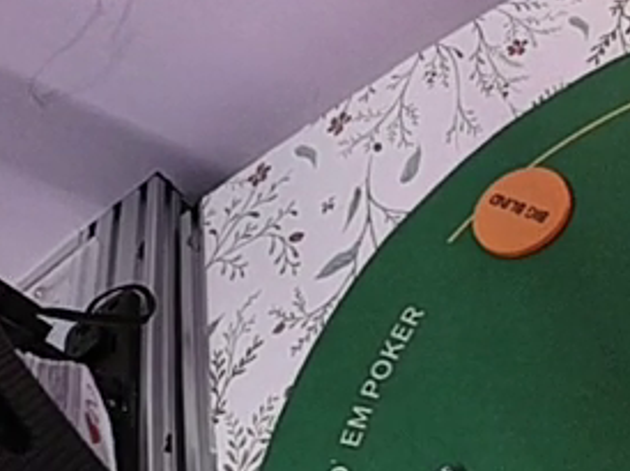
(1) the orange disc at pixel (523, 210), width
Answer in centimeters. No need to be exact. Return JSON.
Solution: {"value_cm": 5}
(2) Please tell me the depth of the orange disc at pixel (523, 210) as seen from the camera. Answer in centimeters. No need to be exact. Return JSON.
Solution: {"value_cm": 35}
